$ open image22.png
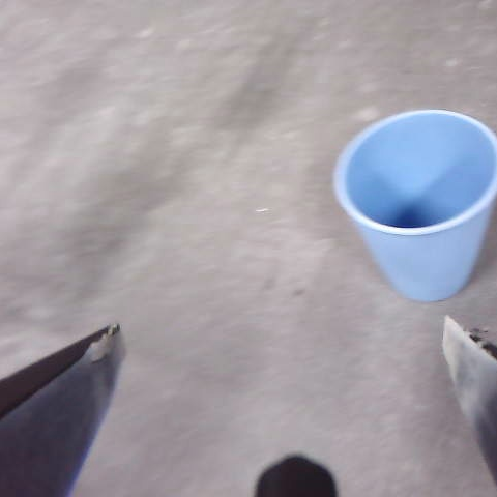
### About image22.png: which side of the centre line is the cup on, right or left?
right

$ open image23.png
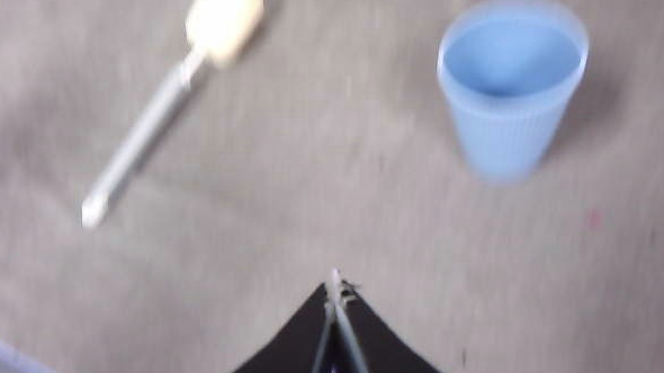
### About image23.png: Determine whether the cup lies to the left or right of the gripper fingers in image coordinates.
right

